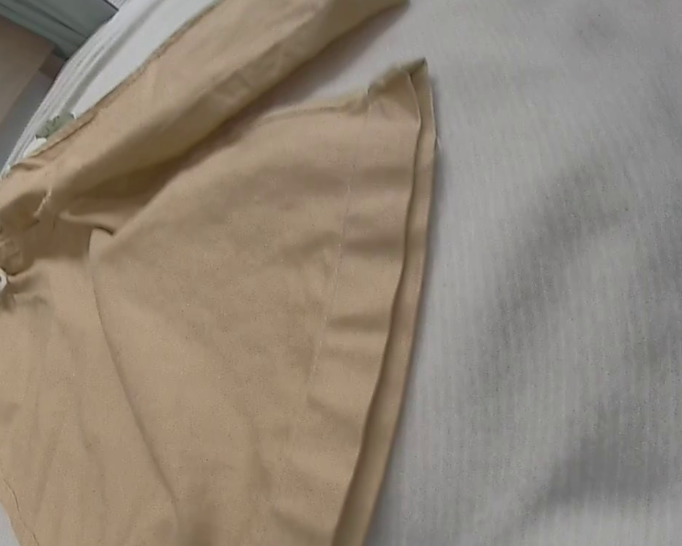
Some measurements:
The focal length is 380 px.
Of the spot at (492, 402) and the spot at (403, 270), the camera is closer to the spot at (492, 402).
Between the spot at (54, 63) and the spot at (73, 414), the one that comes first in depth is the spot at (73, 414).
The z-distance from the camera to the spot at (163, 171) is 8.0 inches.
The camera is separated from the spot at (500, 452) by 3.0 inches.
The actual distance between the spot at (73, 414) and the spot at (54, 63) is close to 60.6 inches.
